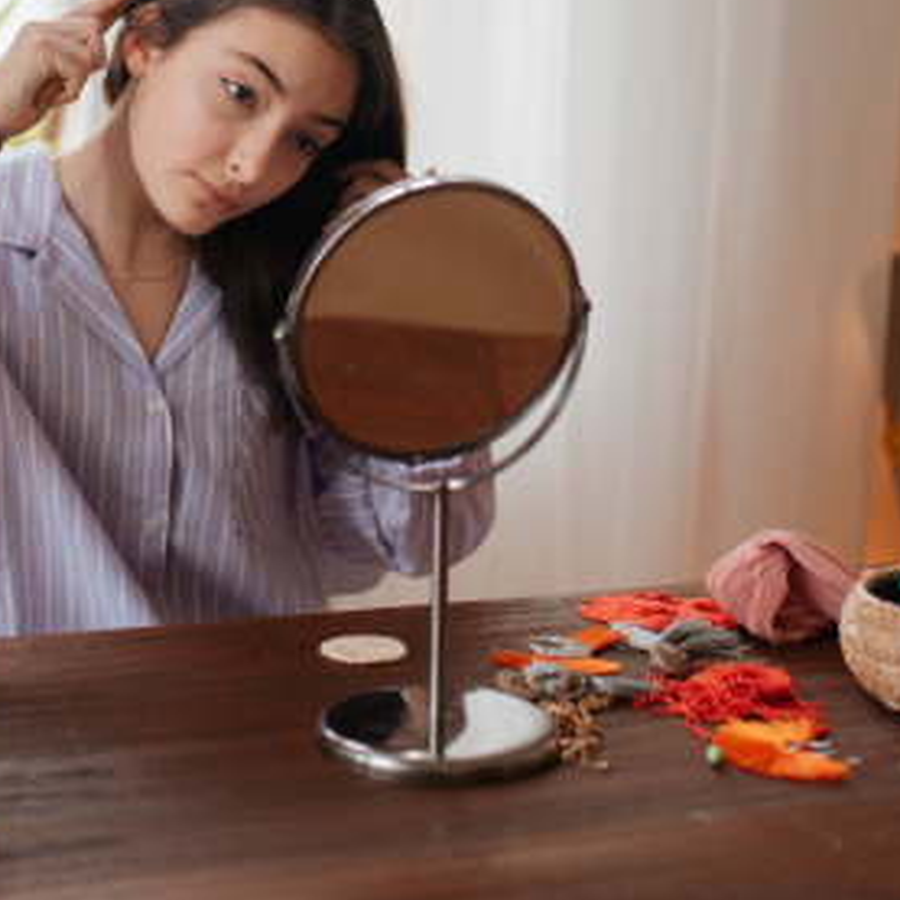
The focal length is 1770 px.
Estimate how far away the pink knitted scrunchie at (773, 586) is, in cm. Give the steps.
Endpoints: (723, 555), (834, 627)
Real size ≈ 9.4 cm
Size in the image = √((834 − 723)² + (627 − 555)²) = 132 px
Distance = focal length × real size / size in the image = 1770 × 9.4 / 132 = 126.0 cm
